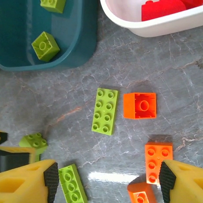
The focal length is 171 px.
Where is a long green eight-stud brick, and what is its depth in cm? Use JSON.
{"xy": [105, 111], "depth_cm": 23.9}
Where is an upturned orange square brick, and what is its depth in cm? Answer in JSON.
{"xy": [141, 106], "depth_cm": 21.0}
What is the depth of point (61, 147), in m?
0.282
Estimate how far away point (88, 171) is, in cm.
26.2
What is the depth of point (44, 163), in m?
0.082
